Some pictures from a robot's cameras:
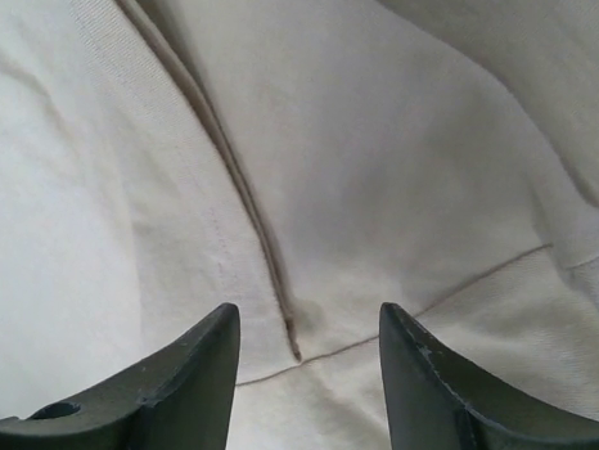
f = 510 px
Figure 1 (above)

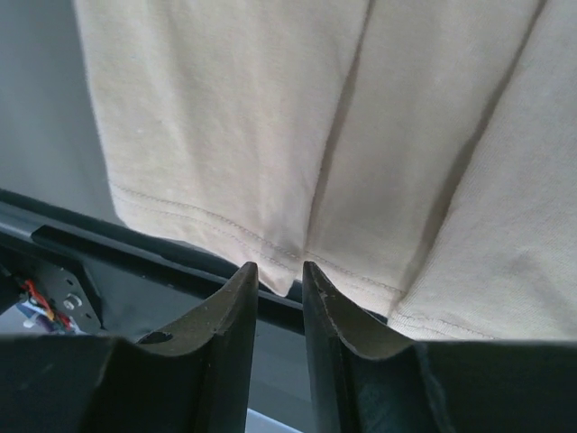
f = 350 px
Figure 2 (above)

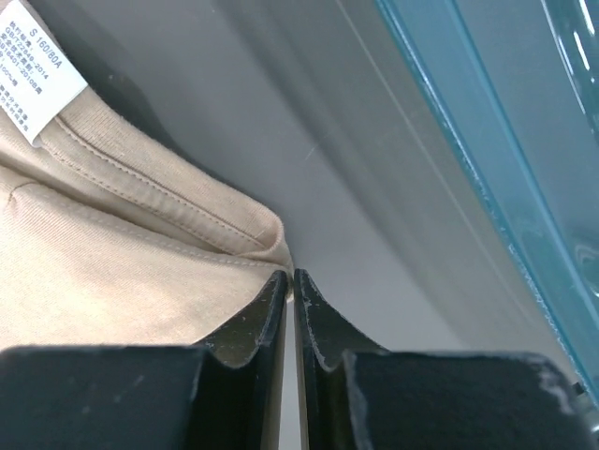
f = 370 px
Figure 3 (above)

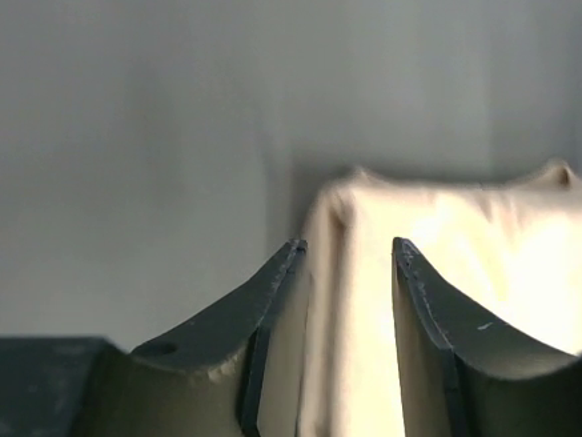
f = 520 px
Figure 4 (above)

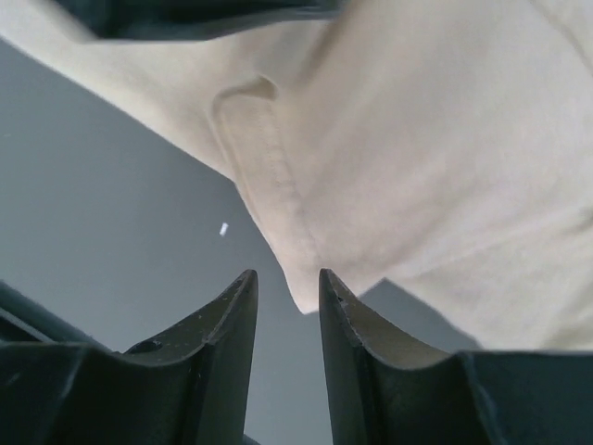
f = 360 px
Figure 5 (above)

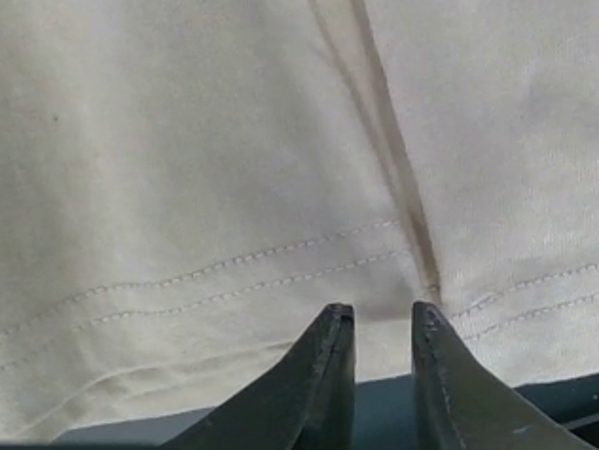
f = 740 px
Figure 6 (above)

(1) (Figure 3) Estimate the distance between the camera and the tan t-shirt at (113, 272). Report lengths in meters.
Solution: It's 0.144 m away.
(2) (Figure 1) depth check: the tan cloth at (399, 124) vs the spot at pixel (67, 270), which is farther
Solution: The spot at pixel (67, 270) is further away.
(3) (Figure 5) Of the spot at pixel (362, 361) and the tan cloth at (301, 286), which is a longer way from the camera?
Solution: The tan cloth at (301, 286) sits farther back.
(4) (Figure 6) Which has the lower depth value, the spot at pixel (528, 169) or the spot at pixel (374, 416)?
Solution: The spot at pixel (528, 169).
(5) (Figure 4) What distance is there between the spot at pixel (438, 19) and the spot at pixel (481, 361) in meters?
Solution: I'd say 0.222 m.
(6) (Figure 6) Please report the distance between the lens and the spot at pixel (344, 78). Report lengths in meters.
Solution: 0.147 m, roughly.
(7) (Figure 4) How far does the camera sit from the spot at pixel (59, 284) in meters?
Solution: Around 0.180 m.
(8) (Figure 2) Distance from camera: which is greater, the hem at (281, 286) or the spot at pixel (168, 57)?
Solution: I think the hem at (281, 286).
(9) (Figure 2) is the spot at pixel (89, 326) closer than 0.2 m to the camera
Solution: no
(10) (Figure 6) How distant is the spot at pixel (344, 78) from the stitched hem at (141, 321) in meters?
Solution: Approximately 0.068 m.
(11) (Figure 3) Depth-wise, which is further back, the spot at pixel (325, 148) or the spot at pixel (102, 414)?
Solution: My answer is the spot at pixel (325, 148).
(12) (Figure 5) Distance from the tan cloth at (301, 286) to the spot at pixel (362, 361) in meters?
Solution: roughly 0.149 m
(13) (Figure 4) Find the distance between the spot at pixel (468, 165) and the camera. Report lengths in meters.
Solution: Roughly 0.272 m from the viewpoint.
